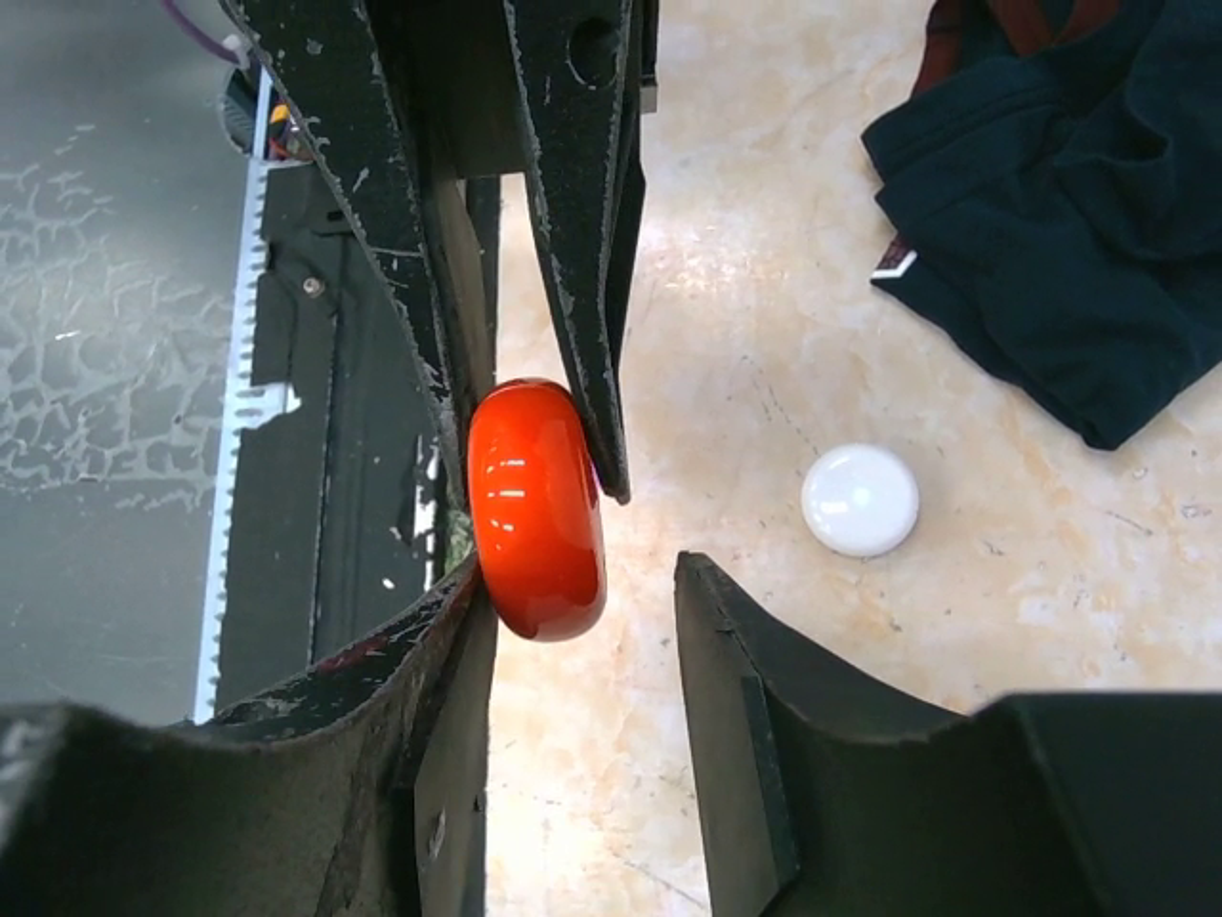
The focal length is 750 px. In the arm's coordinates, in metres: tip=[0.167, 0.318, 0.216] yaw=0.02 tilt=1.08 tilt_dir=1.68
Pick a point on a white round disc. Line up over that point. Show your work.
White round disc: at (860, 491)
Going straight down, the gripper lands at: (592, 566)
Gap right in the picture ≈ 0.082 m
Gap up in the picture ≈ 0.042 m
Picture right, in the arm's axes = (cos(yaw), sin(yaw)) = (cos(0.02), sin(0.02)) = (1.000, 0.020)
Picture up, in the arm's axes = (-sin(yaw), cos(yaw)) = (-0.020, 1.000)
Move = gap right × picture right + gap up × picture up = 0.082 × (1.000, 0.020) + 0.042 × (-0.020, 1.000) = (0.081, 0.044) m
New position = tip + move = (0.167, 0.318) + (0.081, 0.044) = (0.248, 0.362) m
Distance to move = √(0.081² + 0.044²) = 0.092 m
Lined up before the move (within 0.02 m)? 0.092 ≥ 0.02, so no
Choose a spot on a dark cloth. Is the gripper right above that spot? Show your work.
Dark cloth: at (1051, 172)
Going straight down, the gripper lands at: (592, 566)
Gap right in the picture ≈ 0.163 m
Gap up in the picture ≈ 0.171 m
Picture right, in the arm's axes = (cos(yaw), sin(yaw)) = (cos(0.02), sin(0.02)) = (1.000, 0.020)
Picture up, in the arm's axes = (-sin(yaw), cos(yaw)) = (-0.020, 1.000)
Move = gap right × picture right + gap up × picture up = 0.163 × (1.000, 0.020) + 0.171 × (-0.020, 1.000) = (0.160, 0.174) m
New position = tip + move = (0.167, 0.318) + (0.160, 0.174) = (0.327, 0.492) m
Distance to move = √(0.160² + 0.174²) = 0.236 m
Lined up (within 0.02 m)? 0.236 ≥ 0.02, so no
